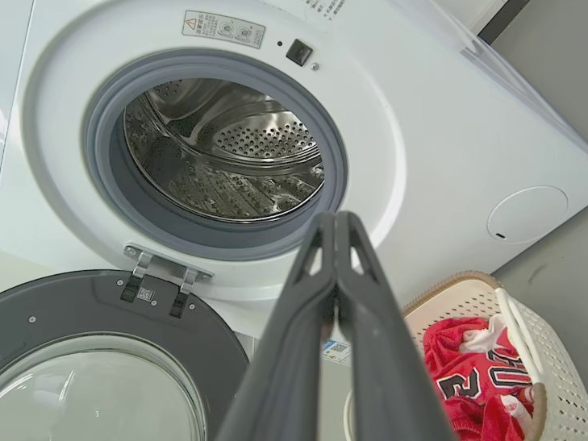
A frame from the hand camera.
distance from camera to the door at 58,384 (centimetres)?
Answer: About 54.2 centimetres from the camera.
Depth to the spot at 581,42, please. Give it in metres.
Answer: 0.687 metres, roughly.
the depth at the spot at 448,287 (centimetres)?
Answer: Its depth is about 55.6 centimetres.
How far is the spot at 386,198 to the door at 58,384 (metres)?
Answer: roughly 0.494 metres
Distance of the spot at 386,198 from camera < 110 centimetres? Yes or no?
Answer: Yes.
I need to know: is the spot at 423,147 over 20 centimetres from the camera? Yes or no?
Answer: Yes.
